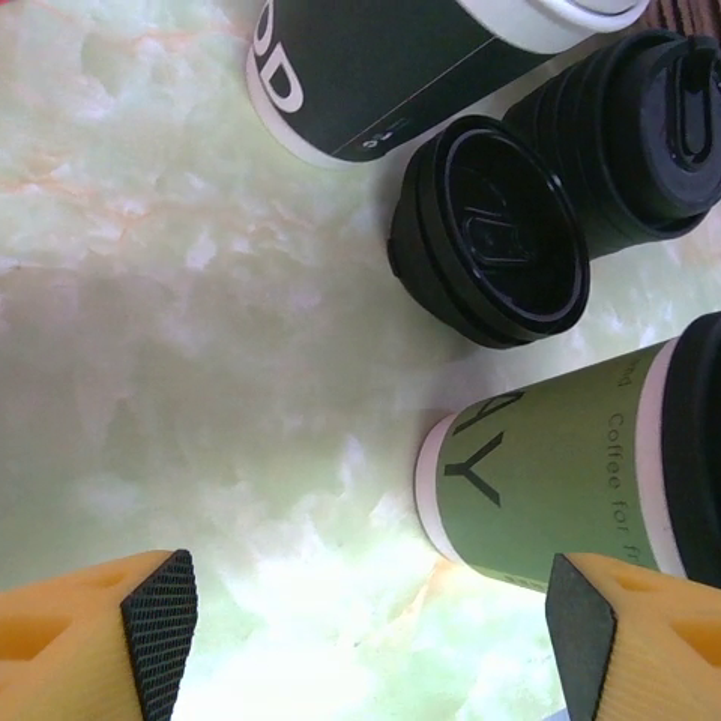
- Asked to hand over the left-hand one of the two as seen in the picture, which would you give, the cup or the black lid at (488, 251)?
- the black lid
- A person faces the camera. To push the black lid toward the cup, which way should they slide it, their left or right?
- left
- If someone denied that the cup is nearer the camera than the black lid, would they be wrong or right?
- wrong
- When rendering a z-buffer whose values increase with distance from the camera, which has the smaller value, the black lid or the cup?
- the cup
